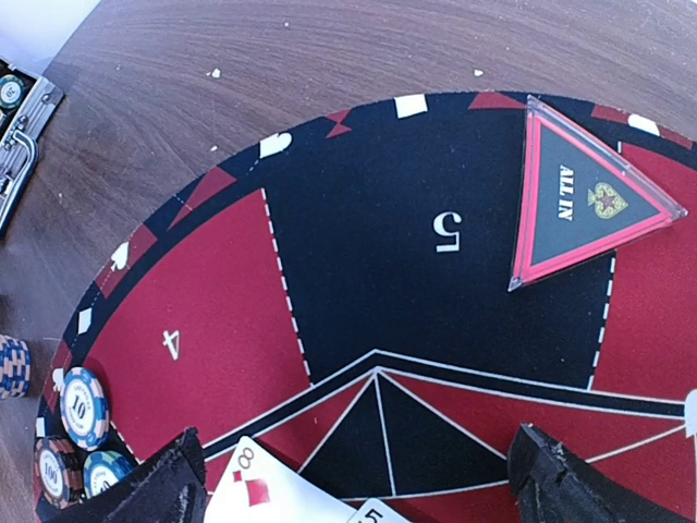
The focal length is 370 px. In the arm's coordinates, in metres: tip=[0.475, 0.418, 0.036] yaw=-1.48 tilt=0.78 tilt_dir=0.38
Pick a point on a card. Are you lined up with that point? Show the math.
Card: pixel (257, 490)
Where the gripper would land if lowered vertically: (372, 447)
Offset right in the picture ≈ -0.041 m
Offset up in the picture ≈ -0.019 m
Picture right, in the arm's axes = (cos(yaw), sin(yaw)) = (cos(-1.48), sin(-1.48)) = (0.091, -0.996)
Picture up, in the arm's axes = (-sin(yaw), cos(yaw)) = (0.996, 0.091)
Move = offset right * picture right + offset up * picture up = -0.041 * (0.091, -0.996) + (-0.019) * (0.996, 0.091) = (-0.023, 0.039) m
Target = tip + move = (0.475, 0.418) + (-0.023, 0.039) = (0.452, 0.457) m
Length of the move = sqrt((-0.023)^2 + 0.039^2) = 0.045 m
Lined up (within 0.02 m)? 0.045 >= 0.02, so no
